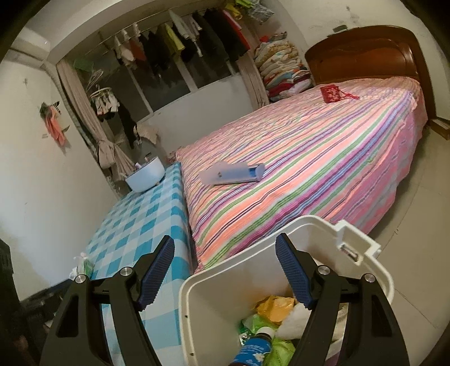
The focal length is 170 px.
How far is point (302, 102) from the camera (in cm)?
100.4
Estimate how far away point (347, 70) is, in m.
1.199
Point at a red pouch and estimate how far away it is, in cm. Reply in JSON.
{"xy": [332, 94], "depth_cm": 68.7}
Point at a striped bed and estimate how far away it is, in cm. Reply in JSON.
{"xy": [309, 169], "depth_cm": 33.5}
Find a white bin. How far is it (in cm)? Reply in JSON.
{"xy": [214, 281], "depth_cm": 22.0}
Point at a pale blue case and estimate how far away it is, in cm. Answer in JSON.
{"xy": [233, 174], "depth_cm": 37.9}
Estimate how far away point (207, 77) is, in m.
2.422
